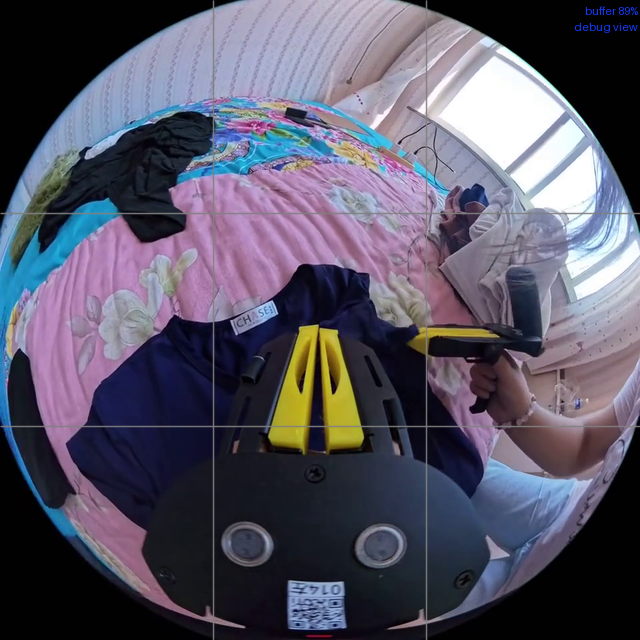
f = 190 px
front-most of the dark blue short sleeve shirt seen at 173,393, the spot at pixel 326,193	the dark blue short sleeve shirt seen at 173,393
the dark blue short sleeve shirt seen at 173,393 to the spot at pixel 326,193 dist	418 millimetres
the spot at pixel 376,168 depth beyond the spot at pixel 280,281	276 millimetres
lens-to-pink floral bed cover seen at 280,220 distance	265 millimetres
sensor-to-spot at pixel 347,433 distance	63 millimetres
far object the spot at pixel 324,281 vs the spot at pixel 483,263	the spot at pixel 483,263
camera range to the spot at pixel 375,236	333 millimetres
